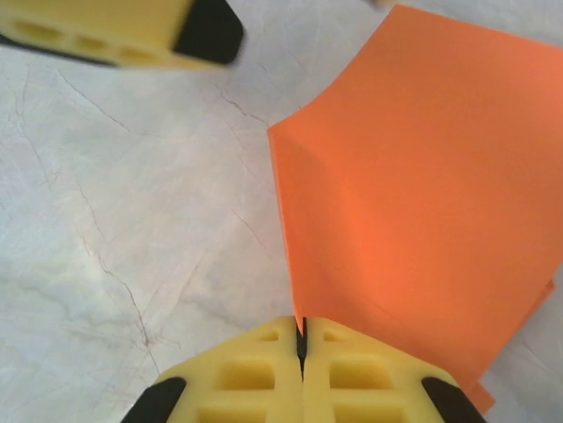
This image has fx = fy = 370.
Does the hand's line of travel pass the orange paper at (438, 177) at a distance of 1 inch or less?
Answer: no
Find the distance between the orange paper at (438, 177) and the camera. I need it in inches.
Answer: 5.3
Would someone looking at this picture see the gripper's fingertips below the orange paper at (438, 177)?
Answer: yes
